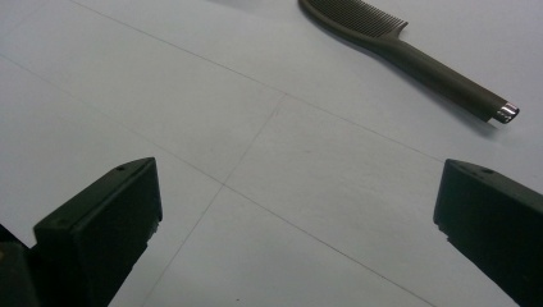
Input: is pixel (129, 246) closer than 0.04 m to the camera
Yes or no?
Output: No.
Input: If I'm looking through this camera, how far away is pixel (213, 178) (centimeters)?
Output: 20.9 cm.
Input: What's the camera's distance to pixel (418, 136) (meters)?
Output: 0.210 m.
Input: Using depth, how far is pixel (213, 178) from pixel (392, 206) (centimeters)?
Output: 12.9 cm.
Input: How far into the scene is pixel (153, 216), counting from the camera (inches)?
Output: 3.4 in.
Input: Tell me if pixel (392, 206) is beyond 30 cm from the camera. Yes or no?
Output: No.
